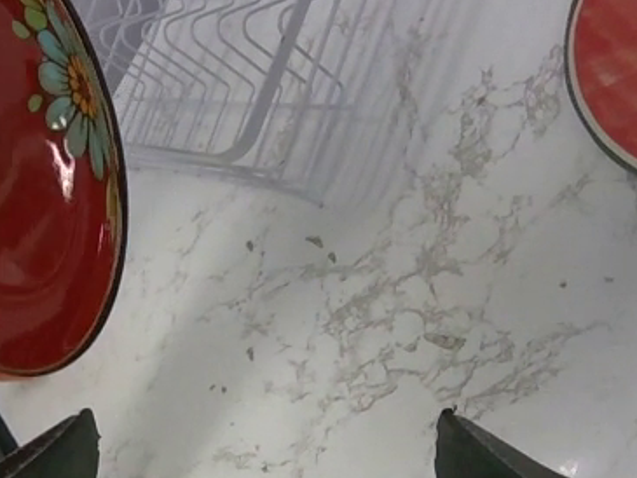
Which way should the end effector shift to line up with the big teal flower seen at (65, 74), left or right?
left
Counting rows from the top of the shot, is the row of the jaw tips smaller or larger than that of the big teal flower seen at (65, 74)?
larger
